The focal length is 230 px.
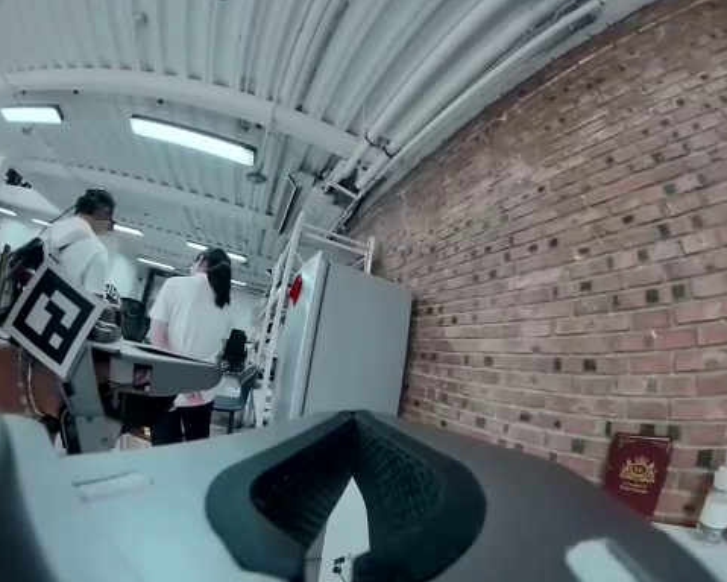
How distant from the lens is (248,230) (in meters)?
3.728

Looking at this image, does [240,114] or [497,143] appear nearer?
[497,143]

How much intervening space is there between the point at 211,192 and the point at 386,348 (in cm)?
335.7

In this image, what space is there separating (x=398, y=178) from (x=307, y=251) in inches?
38.90

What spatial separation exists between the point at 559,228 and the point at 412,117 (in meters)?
1.229

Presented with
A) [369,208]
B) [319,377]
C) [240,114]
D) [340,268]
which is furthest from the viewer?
[369,208]

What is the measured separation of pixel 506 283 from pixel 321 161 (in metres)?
2.126

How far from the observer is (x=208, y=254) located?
1.055m

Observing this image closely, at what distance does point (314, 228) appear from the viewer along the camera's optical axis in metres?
1.572

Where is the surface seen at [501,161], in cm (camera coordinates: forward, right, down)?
(92.6, 66.0, -61.6)

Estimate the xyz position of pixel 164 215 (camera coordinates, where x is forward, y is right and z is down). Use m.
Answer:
(3.355, -3.721, -1.466)

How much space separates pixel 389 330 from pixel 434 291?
1.040ft

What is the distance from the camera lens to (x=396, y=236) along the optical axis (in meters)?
1.641

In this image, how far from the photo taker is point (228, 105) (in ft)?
4.412

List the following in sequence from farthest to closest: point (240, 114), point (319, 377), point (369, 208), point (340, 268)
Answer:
point (369, 208) > point (240, 114) > point (340, 268) > point (319, 377)

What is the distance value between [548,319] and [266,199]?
3294mm

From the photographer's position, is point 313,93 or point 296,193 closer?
point 313,93

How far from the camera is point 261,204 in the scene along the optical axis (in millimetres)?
3019

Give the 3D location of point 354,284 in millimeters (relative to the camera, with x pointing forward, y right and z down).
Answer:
(1045, -41, -28)

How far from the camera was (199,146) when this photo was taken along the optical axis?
149.6 centimetres

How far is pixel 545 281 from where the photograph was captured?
67.5 centimetres

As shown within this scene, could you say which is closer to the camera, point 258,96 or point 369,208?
point 258,96

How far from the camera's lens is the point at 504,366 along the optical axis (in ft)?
2.410
